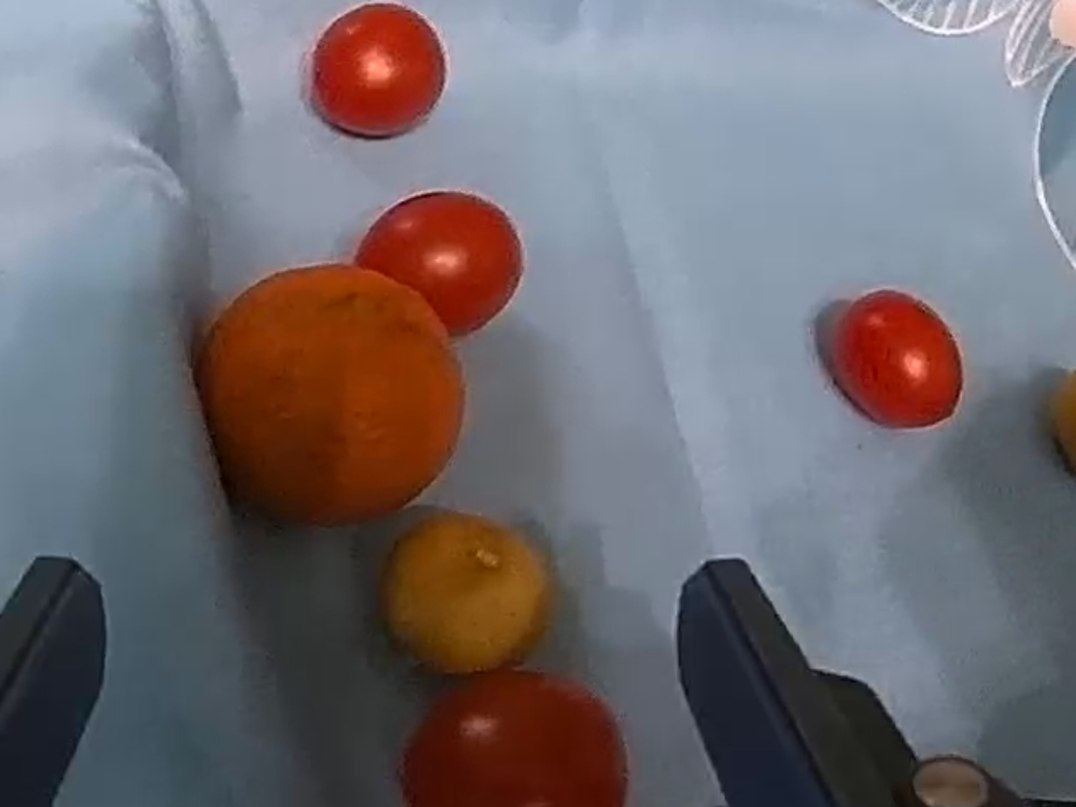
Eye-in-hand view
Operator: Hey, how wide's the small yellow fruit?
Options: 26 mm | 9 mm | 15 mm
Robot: 26 mm
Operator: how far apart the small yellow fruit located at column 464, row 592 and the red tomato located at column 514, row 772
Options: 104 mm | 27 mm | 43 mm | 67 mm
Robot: 27 mm
